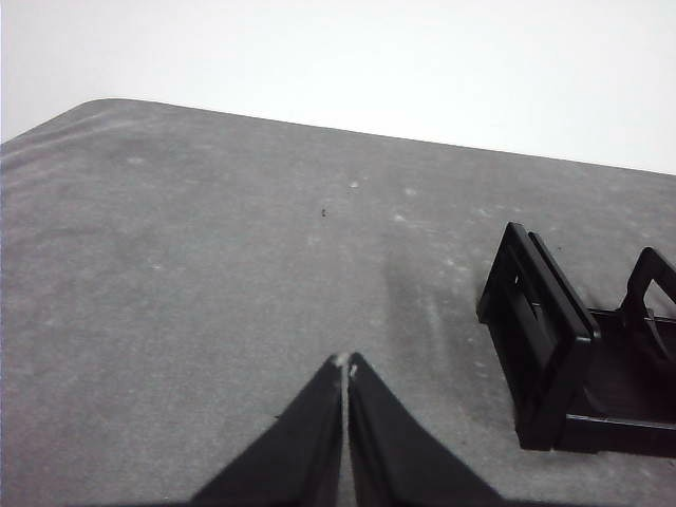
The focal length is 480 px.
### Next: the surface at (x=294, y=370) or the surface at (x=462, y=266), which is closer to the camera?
The surface at (x=294, y=370).

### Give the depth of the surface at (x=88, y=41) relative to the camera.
669 mm.

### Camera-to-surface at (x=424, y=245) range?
448 mm.

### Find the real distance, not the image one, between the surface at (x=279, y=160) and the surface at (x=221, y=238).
204 mm.

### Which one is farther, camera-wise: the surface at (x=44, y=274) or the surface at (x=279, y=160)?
The surface at (x=279, y=160).

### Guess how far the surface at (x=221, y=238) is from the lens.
413 mm.

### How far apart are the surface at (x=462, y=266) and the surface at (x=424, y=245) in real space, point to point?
43 mm.

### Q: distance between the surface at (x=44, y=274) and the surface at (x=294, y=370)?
196 mm.

